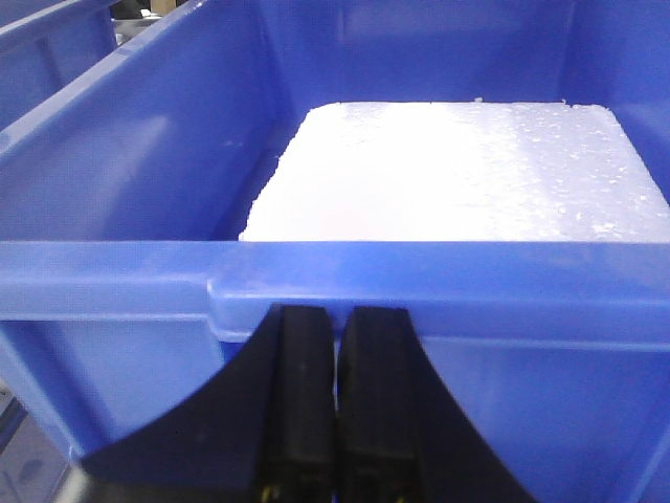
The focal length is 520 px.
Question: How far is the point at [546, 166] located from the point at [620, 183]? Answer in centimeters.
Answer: roughly 4.4 centimeters

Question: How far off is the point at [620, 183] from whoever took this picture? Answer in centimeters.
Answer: roughly 32.7 centimeters

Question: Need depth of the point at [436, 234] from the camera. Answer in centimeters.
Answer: roughly 29.3 centimeters

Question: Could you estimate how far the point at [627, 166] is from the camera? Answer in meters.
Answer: roughly 0.345 meters

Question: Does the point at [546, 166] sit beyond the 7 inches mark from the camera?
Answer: yes

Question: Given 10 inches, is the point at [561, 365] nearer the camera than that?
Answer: yes

